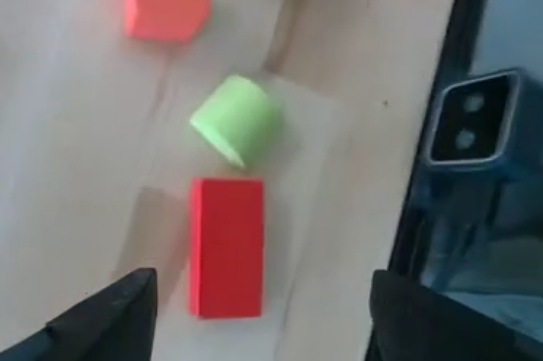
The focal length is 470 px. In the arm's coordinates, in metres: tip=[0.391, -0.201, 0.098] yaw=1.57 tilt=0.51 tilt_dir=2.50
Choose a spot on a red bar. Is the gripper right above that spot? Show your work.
Red bar: at (227, 248)
Going straight down, the gripper lands at: (179, 265)
Gap right in the picture ≈ 0.017 m
Gap up in the picture ≈ 0.008 m
Picture right, in the arm's axes = (cos(yaw), sin(yaw)) = (cos(1.57), sin(1.57)) = (0.001, 1.000)
Picture up, in the arm's axes = (-sin(yaw), cos(yaw)) = (-1.000, 0.001)
Move = gap right * picture right + gap up * picture up = 0.017 * (0.001, 1.000) + 0.008 * (-1.000, 0.001) = (-0.008, 0.017) m
New position = tip + move = (0.391, -0.201) + (-0.008, 0.017) = (0.383, -0.184) m
Distance to move = sqrt((-0.008)^2 + 0.017^2) = 0.019 m
Lined up (within 0.02 m)? 0.019 < 0.02, so yes
